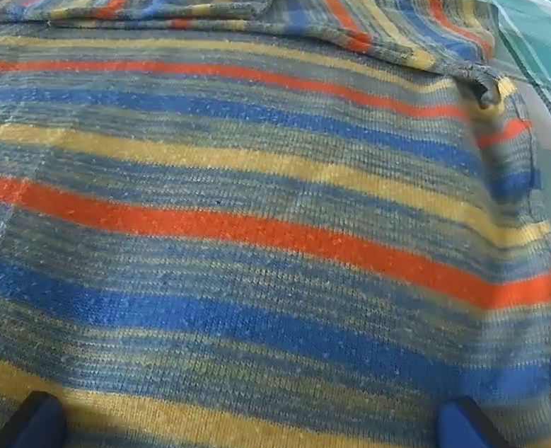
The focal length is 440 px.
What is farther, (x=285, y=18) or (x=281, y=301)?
(x=285, y=18)

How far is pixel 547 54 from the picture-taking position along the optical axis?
0.282 m

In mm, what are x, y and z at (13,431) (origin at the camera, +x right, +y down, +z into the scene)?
(-56, 43, 72)

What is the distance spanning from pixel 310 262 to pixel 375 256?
0.019 metres

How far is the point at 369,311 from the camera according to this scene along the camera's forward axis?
0.354 ft

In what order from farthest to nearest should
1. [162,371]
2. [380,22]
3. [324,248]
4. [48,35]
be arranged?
[380,22]
[48,35]
[324,248]
[162,371]

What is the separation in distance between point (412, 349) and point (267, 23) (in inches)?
6.66

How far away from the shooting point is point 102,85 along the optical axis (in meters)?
0.165

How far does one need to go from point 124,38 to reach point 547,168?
212mm

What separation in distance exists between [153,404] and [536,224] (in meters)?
0.140

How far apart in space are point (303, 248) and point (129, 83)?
10.5 centimetres

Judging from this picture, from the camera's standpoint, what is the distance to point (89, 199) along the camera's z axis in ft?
0.410

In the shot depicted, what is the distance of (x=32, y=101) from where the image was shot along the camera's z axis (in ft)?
0.507

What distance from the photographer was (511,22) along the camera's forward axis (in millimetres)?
318

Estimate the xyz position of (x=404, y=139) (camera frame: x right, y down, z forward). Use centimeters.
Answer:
(4.8, -3.2, 15.5)

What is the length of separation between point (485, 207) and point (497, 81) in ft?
0.286

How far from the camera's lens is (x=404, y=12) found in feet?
0.847

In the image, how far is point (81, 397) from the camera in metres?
0.093

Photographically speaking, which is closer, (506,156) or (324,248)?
(324,248)

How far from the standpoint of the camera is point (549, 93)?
23.3cm

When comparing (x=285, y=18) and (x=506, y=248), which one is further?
(x=285, y=18)

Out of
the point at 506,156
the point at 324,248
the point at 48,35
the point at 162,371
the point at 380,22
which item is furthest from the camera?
the point at 380,22

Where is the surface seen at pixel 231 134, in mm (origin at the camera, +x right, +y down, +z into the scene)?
(-15, -31, 146)
